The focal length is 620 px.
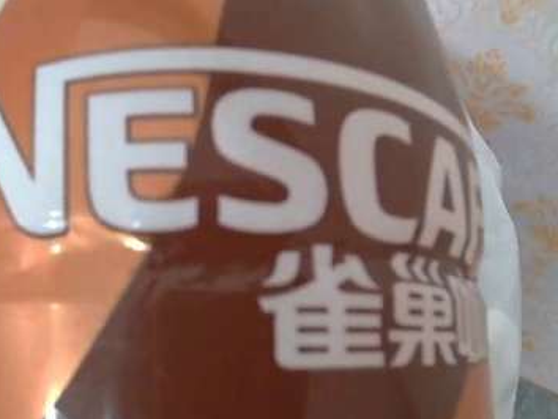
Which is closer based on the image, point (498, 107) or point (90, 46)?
point (90, 46)

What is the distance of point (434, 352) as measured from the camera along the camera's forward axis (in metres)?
0.061

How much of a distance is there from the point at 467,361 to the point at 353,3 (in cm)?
3.9

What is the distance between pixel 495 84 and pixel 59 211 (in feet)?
0.988

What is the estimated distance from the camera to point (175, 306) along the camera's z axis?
0.051m

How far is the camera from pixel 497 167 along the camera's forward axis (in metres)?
0.225

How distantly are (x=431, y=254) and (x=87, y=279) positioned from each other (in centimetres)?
3.5

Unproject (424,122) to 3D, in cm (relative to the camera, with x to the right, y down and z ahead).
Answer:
(1.6, -0.9, 6.9)

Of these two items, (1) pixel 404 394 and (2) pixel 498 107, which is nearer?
(1) pixel 404 394

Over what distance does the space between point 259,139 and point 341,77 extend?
12 mm

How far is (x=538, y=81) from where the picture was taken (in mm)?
307

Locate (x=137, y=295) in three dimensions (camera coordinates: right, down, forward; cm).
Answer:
(-1.2, 0.7, 5.1)

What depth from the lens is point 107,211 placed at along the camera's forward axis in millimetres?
53

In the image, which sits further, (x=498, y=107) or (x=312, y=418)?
(x=498, y=107)

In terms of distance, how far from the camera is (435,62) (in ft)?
0.245

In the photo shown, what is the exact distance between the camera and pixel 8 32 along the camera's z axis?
0.062 meters

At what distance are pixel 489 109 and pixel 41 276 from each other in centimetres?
31.2

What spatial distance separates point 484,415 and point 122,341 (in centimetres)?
4.1

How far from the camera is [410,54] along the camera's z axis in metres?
0.070

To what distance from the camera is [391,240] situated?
0.061 meters

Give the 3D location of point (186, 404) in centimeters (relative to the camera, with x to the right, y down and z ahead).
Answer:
(-0.8, 1.6, 4.9)
